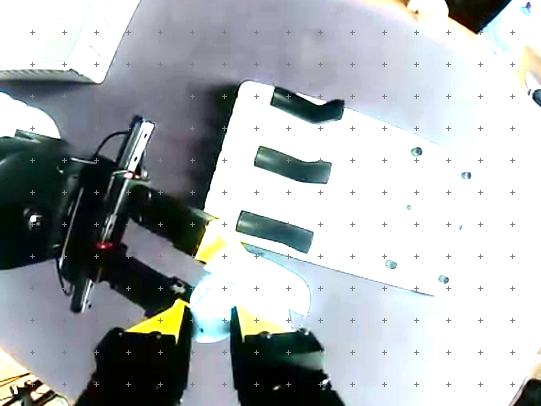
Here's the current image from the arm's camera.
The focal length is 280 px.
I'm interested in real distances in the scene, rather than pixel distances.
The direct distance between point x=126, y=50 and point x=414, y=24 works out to 38.6 centimeters.
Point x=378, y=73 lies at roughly 28.5 centimeters from the camera.
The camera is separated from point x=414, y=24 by 29.0 centimeters.
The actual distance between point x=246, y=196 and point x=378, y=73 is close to 21.1 centimeters.
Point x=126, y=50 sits 27.9 centimeters from the camera.
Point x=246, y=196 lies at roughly 26.9 centimeters from the camera.
